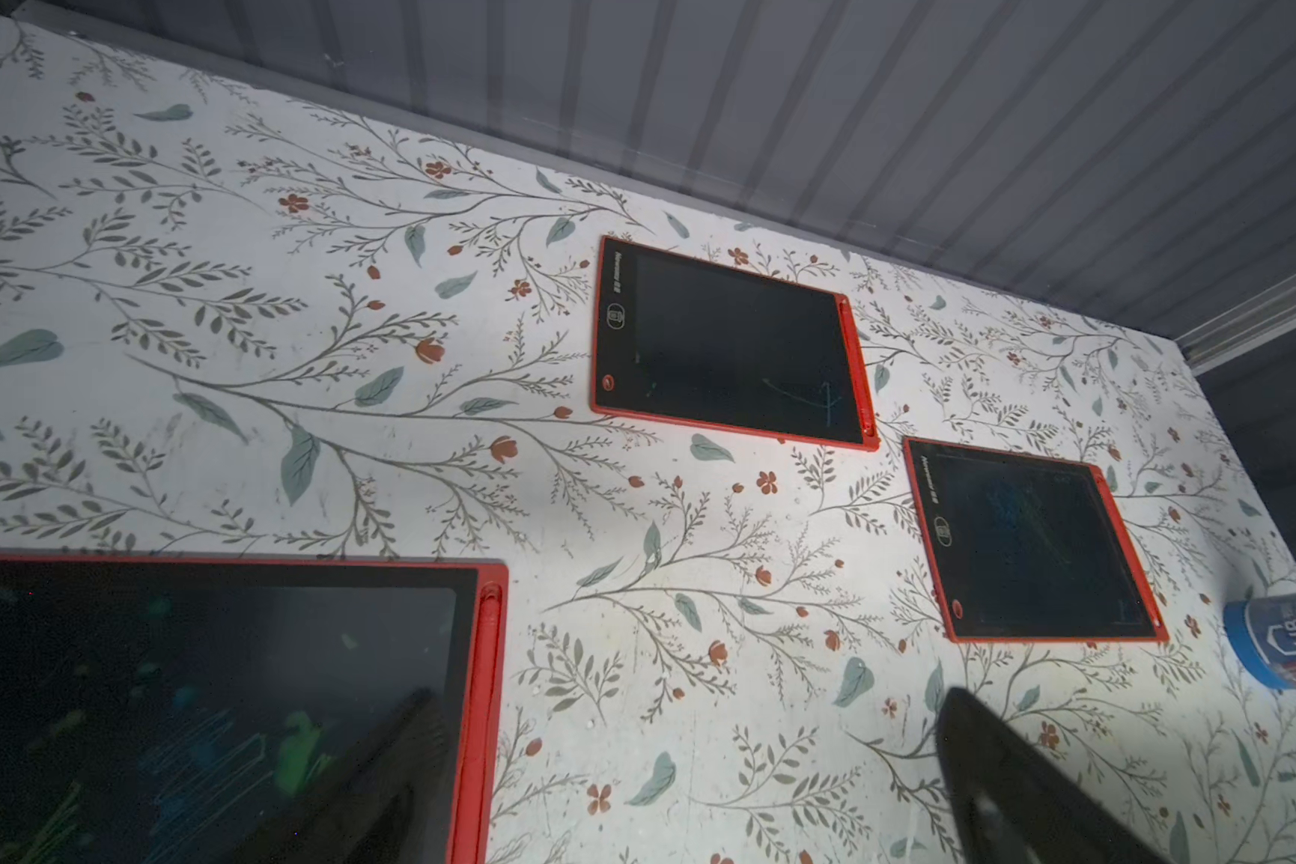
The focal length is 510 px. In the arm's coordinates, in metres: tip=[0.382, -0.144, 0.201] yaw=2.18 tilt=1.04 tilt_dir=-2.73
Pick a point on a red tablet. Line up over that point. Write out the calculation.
Red tablet: at (720, 348)
Spot straight below the gripper: (566, 732)
Offset right in the image ≈ 0.085 m
Offset up in the image ≈ 0.235 m
Image right, in the arm's axes = (cos(yaw), sin(yaw)) = (cos(2.18), sin(2.18)) = (-0.572, 0.820)
Image up, in the arm's axes = (-sin(yaw), cos(yaw)) = (-0.820, -0.572)
Move = offset right × image right + offset up × image up = 0.085 × (-0.572, 0.820) + 0.235 × (-0.820, -0.572) = (-0.241, -0.065) m
Target = tip + move = (0.382, -0.144) + (-0.241, -0.065) = (0.141, -0.209) m
Distance to move = √((-0.241)² + (-0.065)²) = 0.250 m
Lined up before moving (within 0.02 m)? 0.250 ≥ 0.02, so no
